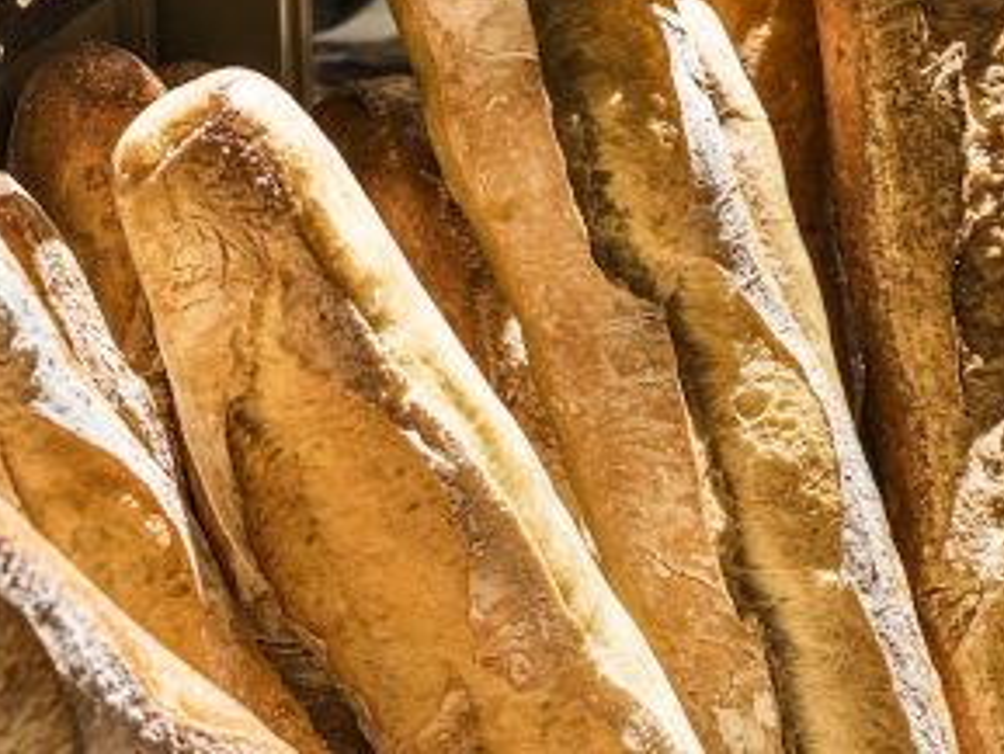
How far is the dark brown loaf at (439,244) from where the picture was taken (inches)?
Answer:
Roughly 51.5 in from the viewpoint.
